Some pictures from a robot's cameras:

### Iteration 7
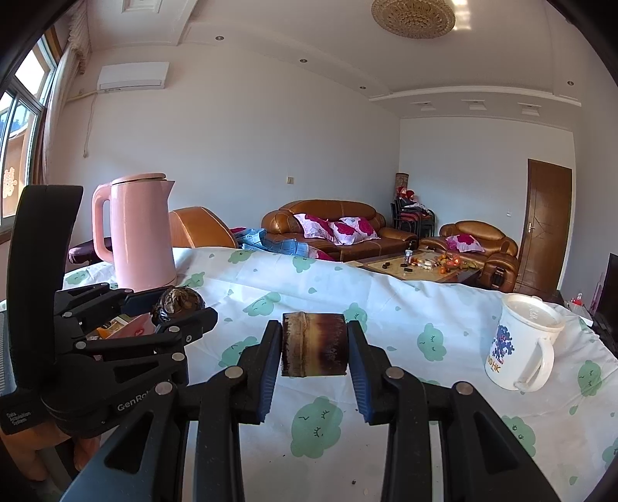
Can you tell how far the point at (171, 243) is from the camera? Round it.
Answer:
~0.4 m
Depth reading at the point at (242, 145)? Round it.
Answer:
~2.4 m
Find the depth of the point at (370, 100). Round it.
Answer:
~3.4 m

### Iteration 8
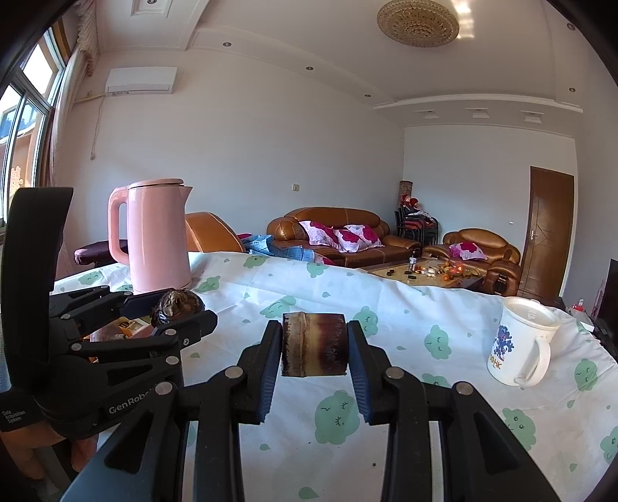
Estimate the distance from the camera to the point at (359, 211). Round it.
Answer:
~3.4 m
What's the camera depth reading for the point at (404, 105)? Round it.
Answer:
~3.1 m
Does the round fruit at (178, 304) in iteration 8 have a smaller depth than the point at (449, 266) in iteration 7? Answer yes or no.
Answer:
Yes
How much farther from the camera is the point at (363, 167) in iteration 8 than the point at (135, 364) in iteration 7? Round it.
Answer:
3.5 m
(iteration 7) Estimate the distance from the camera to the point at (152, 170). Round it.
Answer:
~1.9 m
